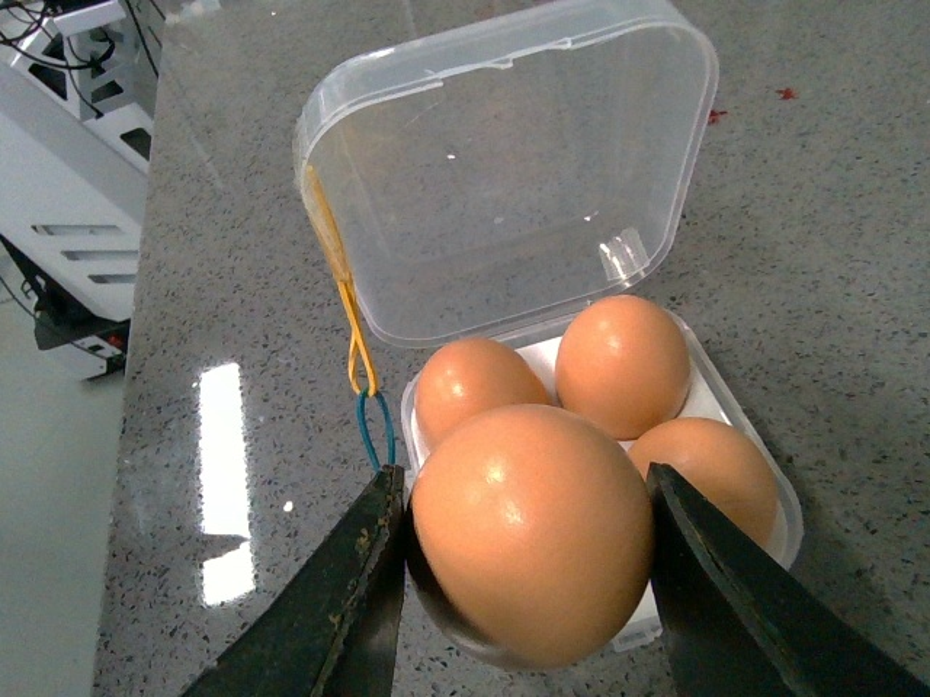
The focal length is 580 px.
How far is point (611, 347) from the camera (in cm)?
17.0
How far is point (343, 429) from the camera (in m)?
0.237
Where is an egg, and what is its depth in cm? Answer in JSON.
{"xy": [531, 507], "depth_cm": 8.2}
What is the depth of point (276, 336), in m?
0.275
